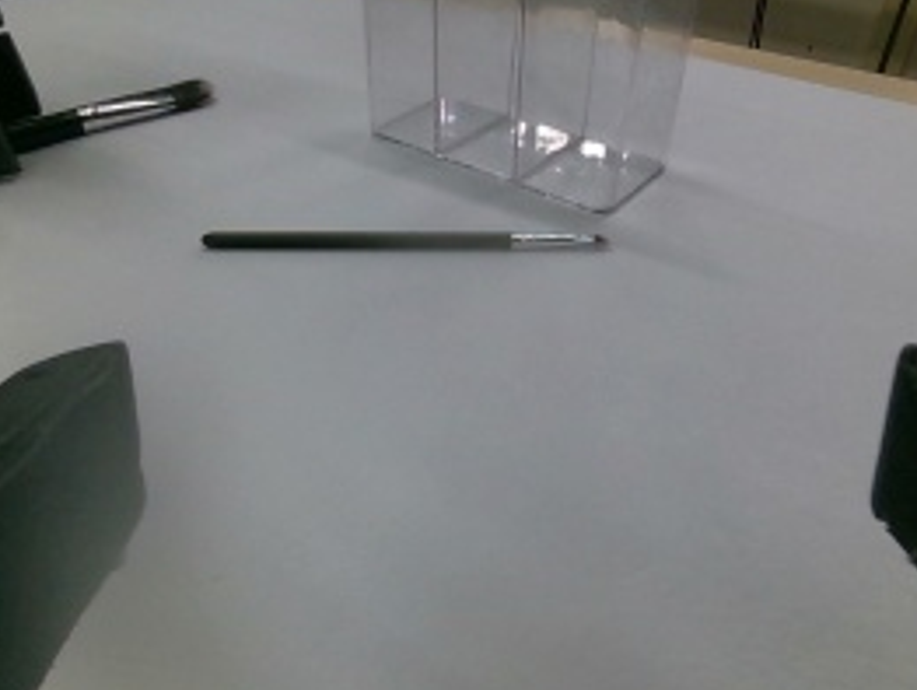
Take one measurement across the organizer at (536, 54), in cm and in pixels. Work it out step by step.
Physical size ≈ 13.1 cm
Endpoints: (369, 54), (684, 54)
Apparent size = 684 - 369 = 315 px
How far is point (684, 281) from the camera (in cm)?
26.2
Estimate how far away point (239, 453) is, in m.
0.20
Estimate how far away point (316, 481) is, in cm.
19.5
